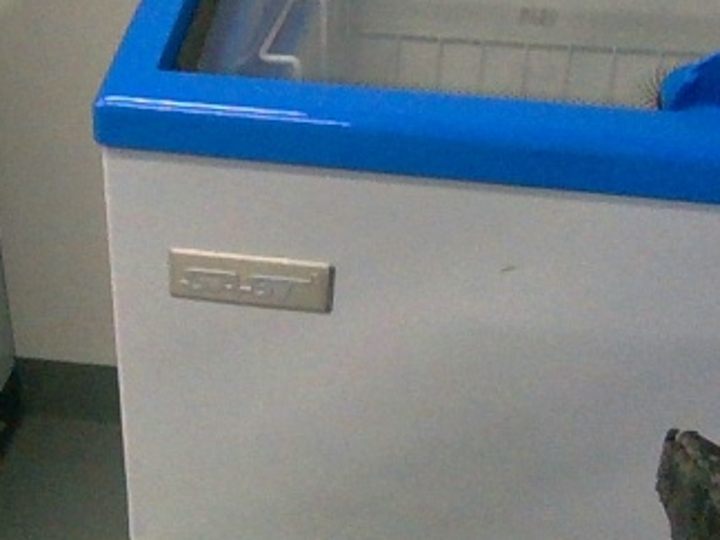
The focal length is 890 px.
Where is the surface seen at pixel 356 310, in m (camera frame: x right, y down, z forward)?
(-0.002, 0.017, 0.381)

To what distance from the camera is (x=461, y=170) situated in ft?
1.119

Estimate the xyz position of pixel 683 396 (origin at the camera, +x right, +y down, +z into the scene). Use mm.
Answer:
(134, 53, 395)

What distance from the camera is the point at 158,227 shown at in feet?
1.200

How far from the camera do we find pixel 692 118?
13.58 inches

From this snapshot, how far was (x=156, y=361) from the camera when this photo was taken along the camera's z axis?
1.324ft

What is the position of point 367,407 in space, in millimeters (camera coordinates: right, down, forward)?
(3, 63, 409)

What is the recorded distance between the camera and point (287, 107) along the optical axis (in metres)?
0.337

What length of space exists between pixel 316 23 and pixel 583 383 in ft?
0.940

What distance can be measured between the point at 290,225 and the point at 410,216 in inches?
1.89

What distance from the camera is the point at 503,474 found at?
425 millimetres

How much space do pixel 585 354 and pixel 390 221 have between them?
10.2 cm

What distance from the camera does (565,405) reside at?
401mm

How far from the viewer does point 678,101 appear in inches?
14.36

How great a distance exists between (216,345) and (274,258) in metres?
0.055

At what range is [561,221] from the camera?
0.354 m

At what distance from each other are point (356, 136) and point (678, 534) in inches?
9.71

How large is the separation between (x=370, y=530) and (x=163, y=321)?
0.504ft
